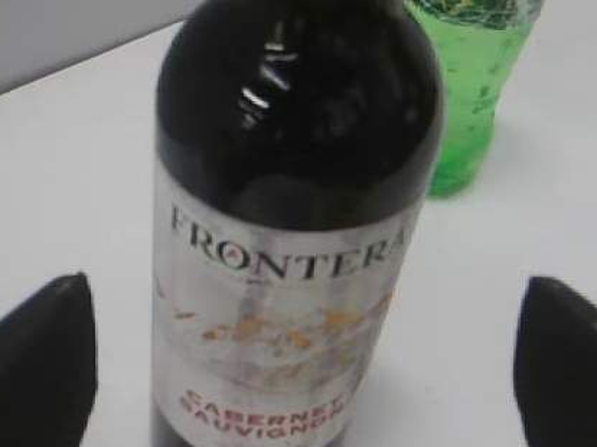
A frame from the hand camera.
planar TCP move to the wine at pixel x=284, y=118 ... 0.3 centimeters left; 3.4 centimeters up
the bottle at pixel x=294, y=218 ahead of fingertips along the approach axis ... 1.0 centimeters
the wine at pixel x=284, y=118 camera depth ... 11.8 centimeters
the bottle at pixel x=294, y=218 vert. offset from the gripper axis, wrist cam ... 1.6 centimeters up
